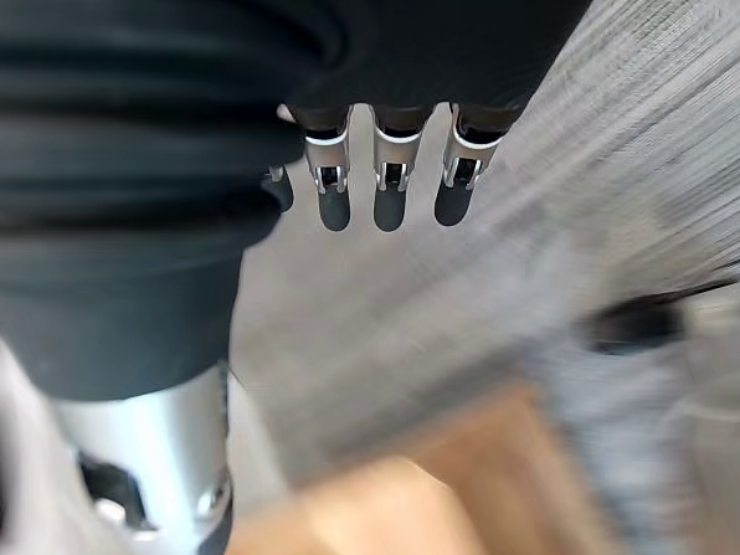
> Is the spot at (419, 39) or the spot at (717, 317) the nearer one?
The spot at (419, 39).
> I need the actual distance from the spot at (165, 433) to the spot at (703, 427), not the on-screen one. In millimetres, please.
Approximately 468 mm.
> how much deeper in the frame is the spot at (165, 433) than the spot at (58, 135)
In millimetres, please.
Approximately 28 mm.
